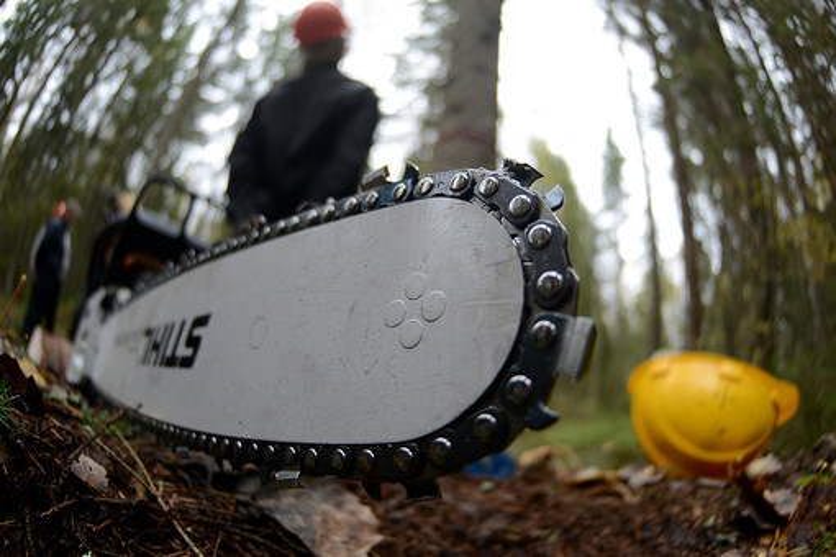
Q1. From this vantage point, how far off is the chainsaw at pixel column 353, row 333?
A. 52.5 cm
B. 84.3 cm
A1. A

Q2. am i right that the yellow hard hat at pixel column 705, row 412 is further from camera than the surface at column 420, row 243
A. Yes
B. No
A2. A

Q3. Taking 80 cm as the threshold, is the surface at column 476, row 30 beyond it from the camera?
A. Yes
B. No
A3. A

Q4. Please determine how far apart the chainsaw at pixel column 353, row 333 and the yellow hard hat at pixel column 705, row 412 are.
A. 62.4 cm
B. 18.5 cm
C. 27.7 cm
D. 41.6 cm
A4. A

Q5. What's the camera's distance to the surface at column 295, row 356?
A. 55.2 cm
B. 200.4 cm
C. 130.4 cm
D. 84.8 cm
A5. A

